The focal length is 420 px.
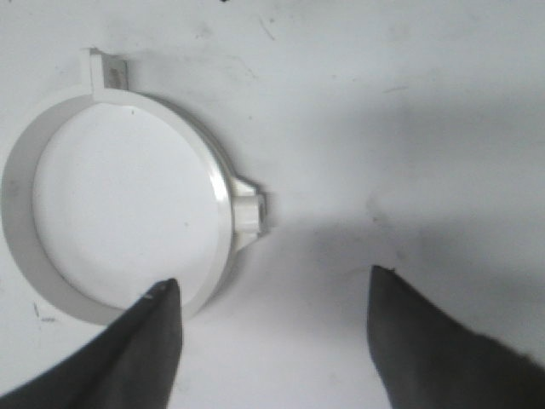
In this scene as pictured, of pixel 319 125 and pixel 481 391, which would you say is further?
pixel 319 125

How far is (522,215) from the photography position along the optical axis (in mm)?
177

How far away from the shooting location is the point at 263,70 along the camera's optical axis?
0.190 metres

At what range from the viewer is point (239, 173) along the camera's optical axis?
198 mm

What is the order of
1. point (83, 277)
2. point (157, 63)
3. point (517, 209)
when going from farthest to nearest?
point (83, 277), point (157, 63), point (517, 209)

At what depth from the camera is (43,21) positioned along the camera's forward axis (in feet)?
0.681

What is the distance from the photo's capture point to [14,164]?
20.3cm

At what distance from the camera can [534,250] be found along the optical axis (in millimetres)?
177

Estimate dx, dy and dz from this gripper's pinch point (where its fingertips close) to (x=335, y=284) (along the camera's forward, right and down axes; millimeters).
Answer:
(78, 27, 10)

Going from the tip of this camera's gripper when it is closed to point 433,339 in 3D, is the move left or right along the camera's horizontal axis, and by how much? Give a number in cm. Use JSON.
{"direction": "right", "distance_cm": 2.8}

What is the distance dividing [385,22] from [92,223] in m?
0.169

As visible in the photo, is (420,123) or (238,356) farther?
(238,356)

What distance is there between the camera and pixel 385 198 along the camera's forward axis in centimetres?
18.7

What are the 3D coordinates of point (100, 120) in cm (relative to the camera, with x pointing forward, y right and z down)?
(20.8, -8.4, -3.7)

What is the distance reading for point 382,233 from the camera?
18.8 cm

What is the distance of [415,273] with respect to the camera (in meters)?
0.188

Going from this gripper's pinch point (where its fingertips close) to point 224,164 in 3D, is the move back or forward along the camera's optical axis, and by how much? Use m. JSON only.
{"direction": "forward", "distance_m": 0.071}

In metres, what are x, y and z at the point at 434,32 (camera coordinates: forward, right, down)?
(0.175, 0.068, -0.067)

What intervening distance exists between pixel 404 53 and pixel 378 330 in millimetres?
120

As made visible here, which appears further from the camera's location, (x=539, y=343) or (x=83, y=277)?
(x=83, y=277)

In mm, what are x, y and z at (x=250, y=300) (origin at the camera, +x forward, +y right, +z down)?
(204, -9, 51)

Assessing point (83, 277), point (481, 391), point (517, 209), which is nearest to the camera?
point (481, 391)

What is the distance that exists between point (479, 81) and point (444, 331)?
0.420ft

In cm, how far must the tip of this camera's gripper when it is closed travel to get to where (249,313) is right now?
9.2

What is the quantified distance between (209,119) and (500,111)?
0.125 meters

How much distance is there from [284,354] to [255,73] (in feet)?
0.438

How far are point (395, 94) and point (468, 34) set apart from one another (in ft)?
0.118
